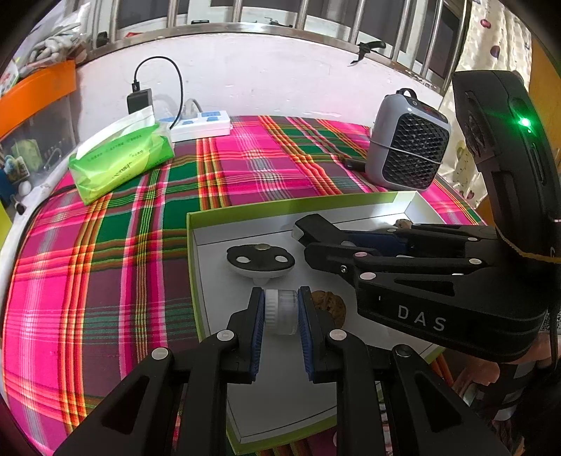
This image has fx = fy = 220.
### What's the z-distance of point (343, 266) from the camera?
Its depth is about 12.0 cm.

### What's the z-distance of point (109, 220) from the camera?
Its depth is about 16.7 cm.

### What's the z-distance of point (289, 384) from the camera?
Its depth is about 10.6 cm.

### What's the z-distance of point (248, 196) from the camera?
Its depth is about 21.3 cm.

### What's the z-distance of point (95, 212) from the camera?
Its depth is about 17.0 cm.

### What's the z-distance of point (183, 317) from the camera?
Its depth is about 12.5 cm.

